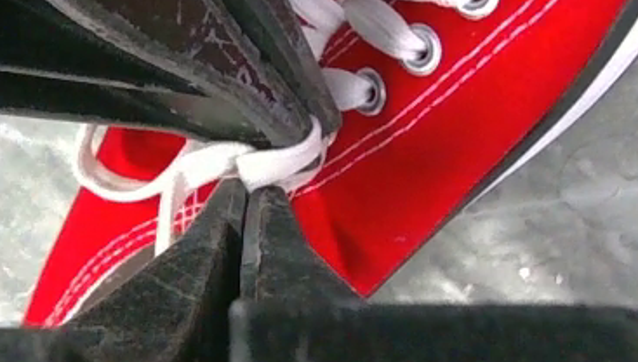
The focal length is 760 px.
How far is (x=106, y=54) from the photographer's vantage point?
0.390 feet

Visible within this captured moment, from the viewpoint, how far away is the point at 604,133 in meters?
0.172

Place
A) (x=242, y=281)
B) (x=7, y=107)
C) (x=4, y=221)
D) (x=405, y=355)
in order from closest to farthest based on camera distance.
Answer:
(x=405, y=355), (x=242, y=281), (x=7, y=107), (x=4, y=221)

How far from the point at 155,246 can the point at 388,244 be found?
0.169ft

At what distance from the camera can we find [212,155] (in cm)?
15.2

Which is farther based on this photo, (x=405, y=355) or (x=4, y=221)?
(x=4, y=221)

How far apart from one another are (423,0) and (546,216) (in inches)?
2.68

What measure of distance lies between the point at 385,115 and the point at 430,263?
6.0cm

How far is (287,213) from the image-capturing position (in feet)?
0.400

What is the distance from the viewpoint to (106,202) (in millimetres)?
173

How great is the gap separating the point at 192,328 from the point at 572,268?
0.128 metres

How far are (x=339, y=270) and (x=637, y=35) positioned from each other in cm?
7.3

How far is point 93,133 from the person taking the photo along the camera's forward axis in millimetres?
182

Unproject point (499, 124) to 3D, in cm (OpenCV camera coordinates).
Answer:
(3.4, -1.1, 14.5)

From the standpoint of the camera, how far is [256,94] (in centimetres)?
12.1

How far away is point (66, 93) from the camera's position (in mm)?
136

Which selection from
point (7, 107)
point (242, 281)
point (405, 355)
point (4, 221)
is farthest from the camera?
point (4, 221)

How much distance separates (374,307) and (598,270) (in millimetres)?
160

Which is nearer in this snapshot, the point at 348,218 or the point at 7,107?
the point at 7,107

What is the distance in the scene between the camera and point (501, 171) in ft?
0.509

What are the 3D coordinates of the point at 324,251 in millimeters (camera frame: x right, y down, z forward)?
(1, 14, 157)

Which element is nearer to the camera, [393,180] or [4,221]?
[393,180]

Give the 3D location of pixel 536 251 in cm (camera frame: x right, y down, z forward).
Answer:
(5.2, 1.6, 18.6)
